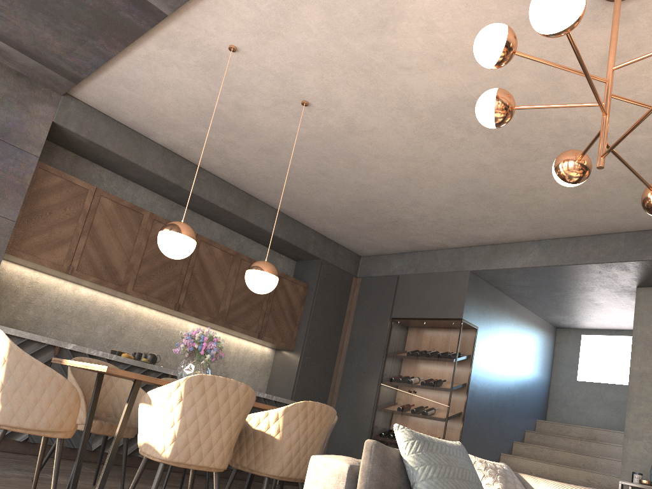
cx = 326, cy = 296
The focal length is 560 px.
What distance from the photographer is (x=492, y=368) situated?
666cm

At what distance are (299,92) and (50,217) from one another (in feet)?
8.23

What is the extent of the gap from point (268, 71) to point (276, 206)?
101 inches

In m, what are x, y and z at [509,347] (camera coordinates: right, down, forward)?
(2.26, 0.64, 6.96)

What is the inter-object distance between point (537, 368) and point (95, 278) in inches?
219

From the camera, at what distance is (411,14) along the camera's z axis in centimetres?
322

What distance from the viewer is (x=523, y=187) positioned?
4.88 m

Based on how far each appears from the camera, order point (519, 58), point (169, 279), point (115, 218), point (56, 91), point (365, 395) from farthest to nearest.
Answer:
point (365, 395)
point (169, 279)
point (115, 218)
point (56, 91)
point (519, 58)

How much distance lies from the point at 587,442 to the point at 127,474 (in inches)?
203

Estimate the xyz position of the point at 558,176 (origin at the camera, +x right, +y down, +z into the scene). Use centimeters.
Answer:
(121, -62, 291)

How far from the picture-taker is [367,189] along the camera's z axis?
219 inches

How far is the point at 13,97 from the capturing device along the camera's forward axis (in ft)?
15.3

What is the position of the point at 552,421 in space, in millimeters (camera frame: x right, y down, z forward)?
(2939, 1633, 7302)

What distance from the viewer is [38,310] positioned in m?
5.21

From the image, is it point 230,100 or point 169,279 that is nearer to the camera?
point 230,100

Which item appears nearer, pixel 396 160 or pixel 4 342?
pixel 4 342

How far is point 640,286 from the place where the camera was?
18.8ft

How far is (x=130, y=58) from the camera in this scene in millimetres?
4232

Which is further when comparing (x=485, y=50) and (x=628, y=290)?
(x=628, y=290)

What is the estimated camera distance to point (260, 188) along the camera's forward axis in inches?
241

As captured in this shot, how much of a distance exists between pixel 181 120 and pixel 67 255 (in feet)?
5.20

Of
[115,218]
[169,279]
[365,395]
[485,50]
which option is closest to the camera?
[485,50]

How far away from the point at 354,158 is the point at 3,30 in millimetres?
2861
